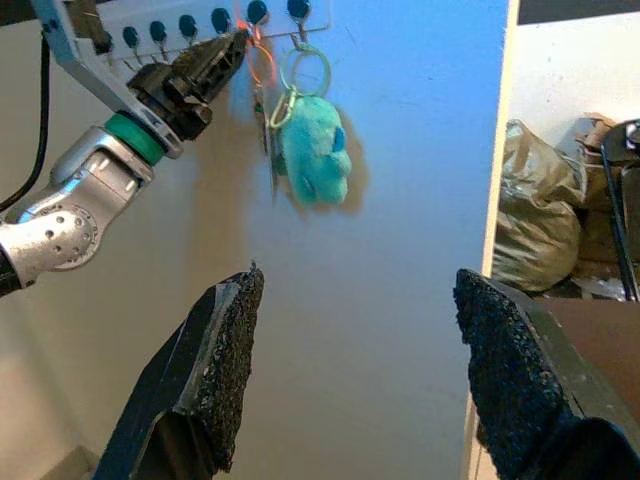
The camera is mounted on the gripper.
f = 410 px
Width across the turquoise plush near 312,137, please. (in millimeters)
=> 54 millimeters
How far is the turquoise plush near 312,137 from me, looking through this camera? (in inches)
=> 13.3 inches
